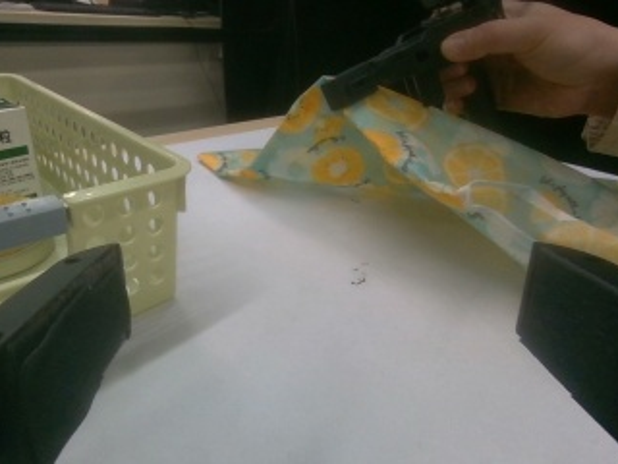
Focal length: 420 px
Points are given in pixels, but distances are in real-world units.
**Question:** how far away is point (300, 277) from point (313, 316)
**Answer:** 0.038 meters

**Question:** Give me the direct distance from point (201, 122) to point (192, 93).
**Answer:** 0.147 meters

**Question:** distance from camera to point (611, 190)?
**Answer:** 0.314 meters

